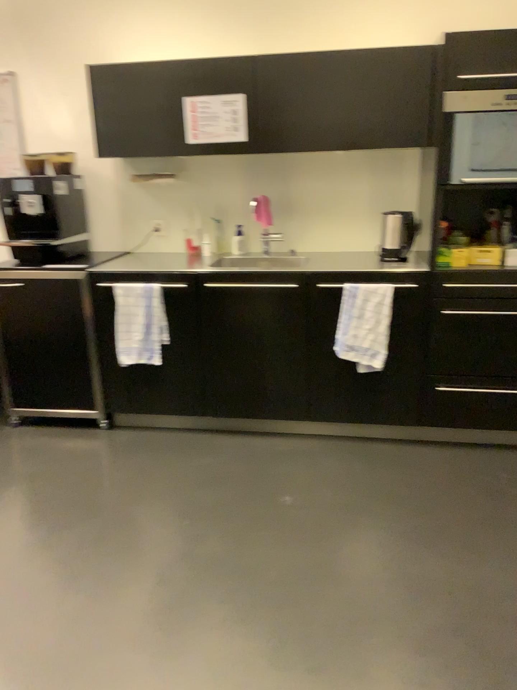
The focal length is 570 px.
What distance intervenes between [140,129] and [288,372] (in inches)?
56.5

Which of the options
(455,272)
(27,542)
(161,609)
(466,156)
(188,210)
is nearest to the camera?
(161,609)

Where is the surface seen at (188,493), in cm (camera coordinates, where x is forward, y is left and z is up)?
(252, 30, -68)

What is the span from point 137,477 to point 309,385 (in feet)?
3.11

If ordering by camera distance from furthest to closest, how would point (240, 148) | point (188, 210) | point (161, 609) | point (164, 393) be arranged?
point (188, 210) → point (164, 393) → point (240, 148) → point (161, 609)

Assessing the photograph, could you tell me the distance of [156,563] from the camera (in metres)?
2.07

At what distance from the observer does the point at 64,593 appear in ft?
6.37

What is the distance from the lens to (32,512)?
2398 mm

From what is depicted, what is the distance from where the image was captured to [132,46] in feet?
10.1

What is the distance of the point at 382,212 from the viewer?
3084mm

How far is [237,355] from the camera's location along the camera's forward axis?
2.91 metres

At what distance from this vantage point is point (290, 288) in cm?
274

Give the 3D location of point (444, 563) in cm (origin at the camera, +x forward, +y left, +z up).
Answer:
(205, -67, -81)

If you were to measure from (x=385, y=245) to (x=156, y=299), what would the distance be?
3.84 ft

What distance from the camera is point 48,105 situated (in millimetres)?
3256

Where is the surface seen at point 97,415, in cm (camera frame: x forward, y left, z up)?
(313, 88, -42)

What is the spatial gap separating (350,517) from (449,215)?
1702 millimetres

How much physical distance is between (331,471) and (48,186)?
7.18 ft

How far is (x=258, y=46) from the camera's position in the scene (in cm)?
301

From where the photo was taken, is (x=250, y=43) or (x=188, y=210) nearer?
(x=250, y=43)

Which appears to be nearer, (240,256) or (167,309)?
(167,309)

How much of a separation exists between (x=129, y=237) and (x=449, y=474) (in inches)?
86.6

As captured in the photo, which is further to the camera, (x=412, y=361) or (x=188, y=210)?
(x=188, y=210)
